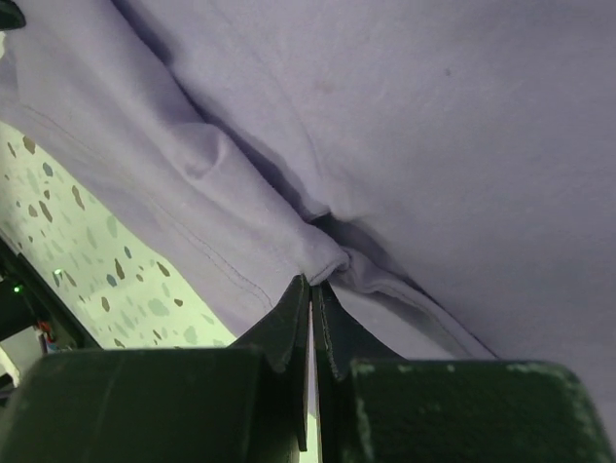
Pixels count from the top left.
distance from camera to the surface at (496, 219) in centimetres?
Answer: 11.4
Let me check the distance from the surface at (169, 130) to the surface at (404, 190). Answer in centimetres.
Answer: 9.4
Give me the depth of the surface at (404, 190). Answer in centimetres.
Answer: 12.7
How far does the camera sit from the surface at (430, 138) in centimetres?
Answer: 11.7
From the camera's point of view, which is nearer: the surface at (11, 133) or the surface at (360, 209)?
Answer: surface at (360, 209)
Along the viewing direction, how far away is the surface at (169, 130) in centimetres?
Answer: 15.2
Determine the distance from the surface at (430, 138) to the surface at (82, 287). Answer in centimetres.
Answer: 36.7
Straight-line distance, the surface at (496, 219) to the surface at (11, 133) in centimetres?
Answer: 37.3
